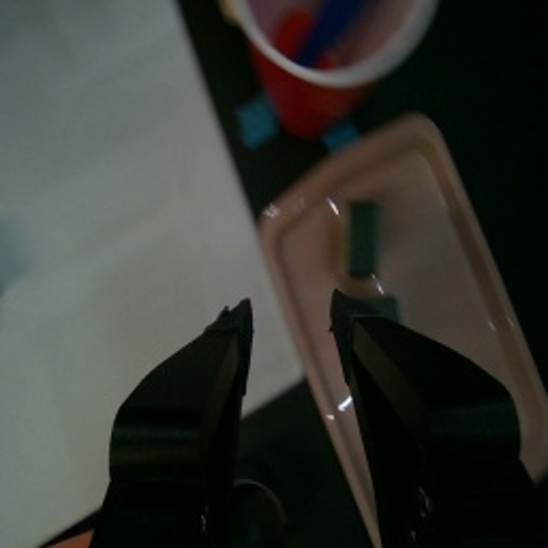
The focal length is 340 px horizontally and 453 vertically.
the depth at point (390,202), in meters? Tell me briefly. Measured from the camera, point (390,202) is 0.255 m away.
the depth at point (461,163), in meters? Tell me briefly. Measured from the camera, point (461,163) is 0.257 m away.
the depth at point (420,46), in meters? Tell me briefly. Measured from the camera, point (420,46) is 0.266 m away.
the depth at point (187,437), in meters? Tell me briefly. Measured from the camera, point (187,437) is 0.070 m away.
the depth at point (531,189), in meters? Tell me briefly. Measured from the camera, point (531,189) is 0.256 m away.
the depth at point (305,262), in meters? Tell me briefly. Measured from the camera, point (305,262) is 0.250 m away.
